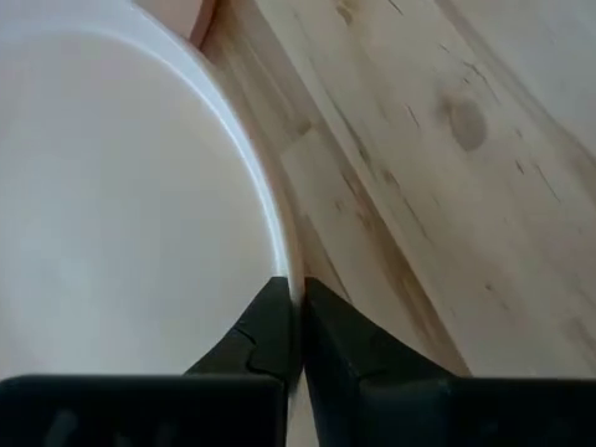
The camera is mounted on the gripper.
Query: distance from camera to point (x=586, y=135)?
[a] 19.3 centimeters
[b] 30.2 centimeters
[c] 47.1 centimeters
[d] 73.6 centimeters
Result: a
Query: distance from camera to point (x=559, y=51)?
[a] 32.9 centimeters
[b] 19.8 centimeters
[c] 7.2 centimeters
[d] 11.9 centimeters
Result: b
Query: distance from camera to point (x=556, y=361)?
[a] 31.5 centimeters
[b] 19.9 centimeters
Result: b
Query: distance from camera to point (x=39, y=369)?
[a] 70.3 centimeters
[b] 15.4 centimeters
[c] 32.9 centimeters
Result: b
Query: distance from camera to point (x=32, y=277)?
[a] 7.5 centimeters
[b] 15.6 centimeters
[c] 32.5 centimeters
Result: b
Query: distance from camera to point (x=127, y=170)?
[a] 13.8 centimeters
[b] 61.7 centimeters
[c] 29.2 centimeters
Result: a
